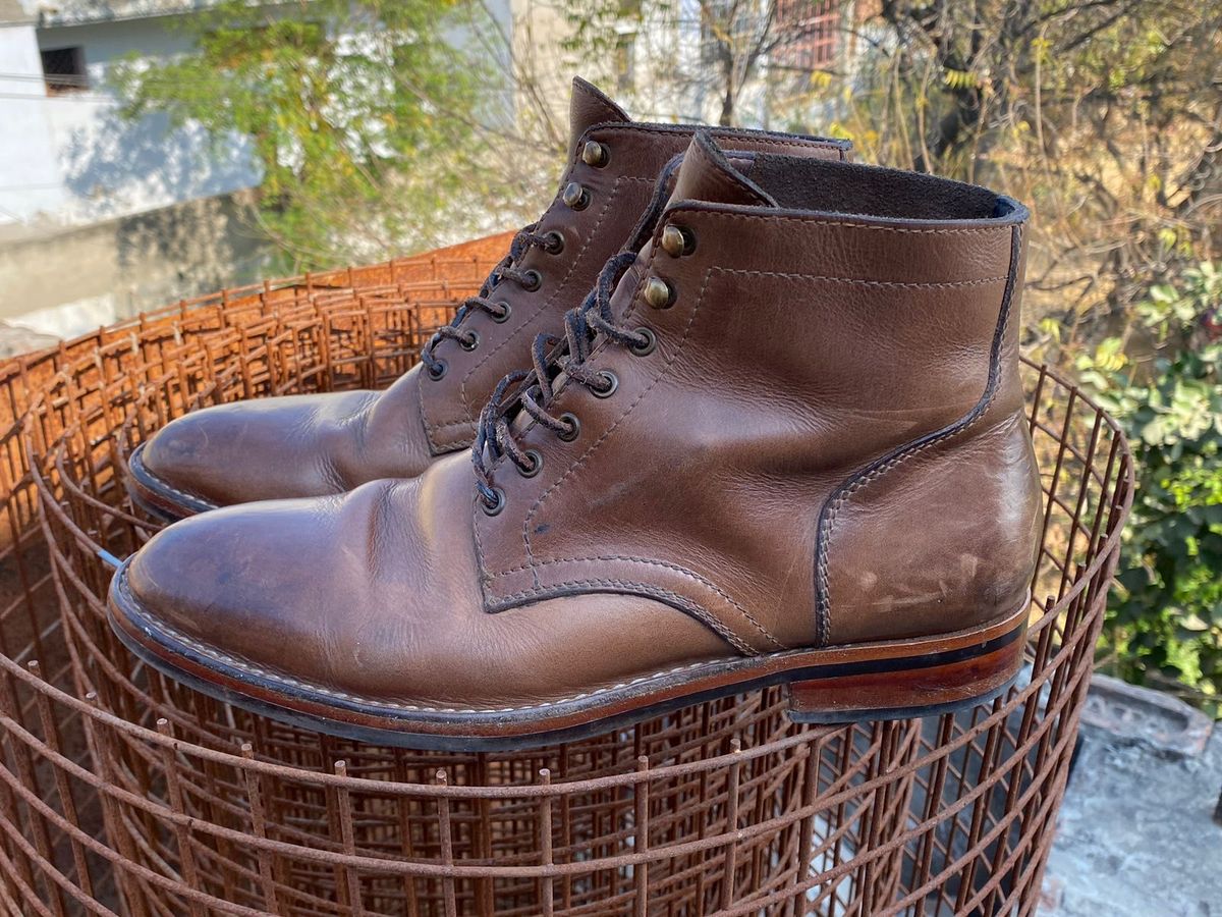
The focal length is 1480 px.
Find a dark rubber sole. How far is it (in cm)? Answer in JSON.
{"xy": [623, 703], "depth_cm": 47.8}
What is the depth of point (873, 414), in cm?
46.4
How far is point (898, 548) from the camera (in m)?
0.474
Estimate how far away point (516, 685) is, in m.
0.465
